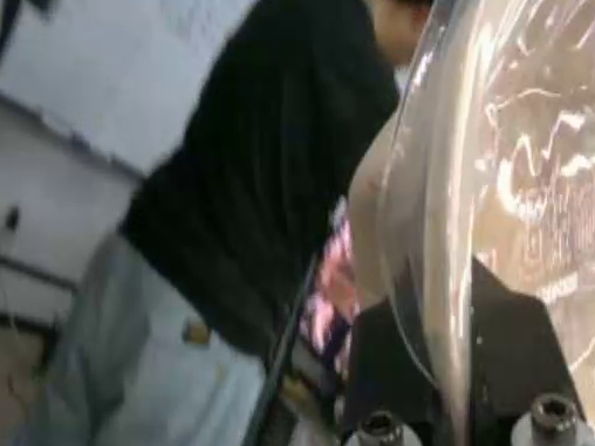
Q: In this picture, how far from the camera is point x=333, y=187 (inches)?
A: 40.8 inches
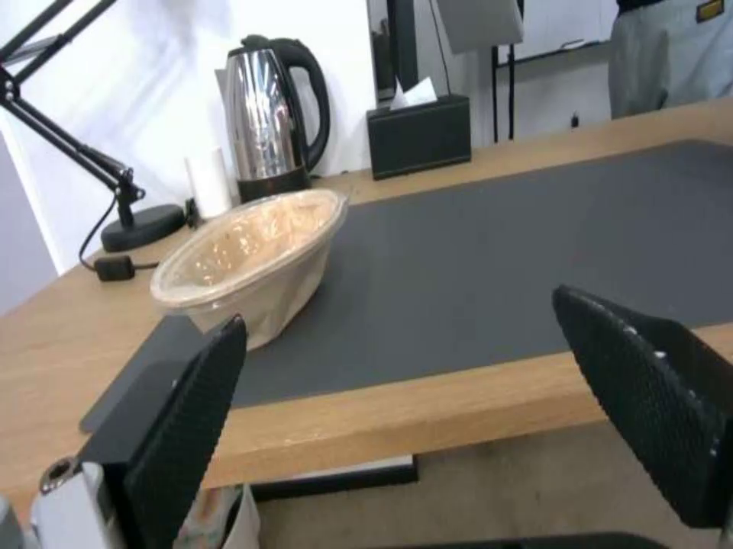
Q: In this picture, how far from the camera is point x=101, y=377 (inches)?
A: 13.2 inches
